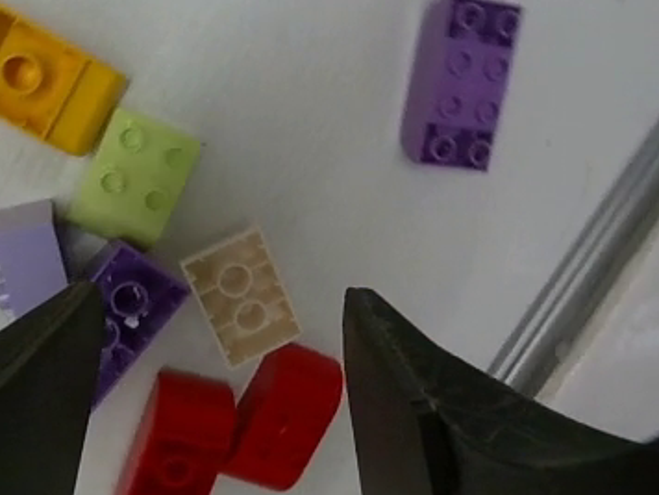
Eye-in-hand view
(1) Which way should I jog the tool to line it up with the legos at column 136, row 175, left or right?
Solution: left
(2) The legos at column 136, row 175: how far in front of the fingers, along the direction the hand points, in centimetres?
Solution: 8.7
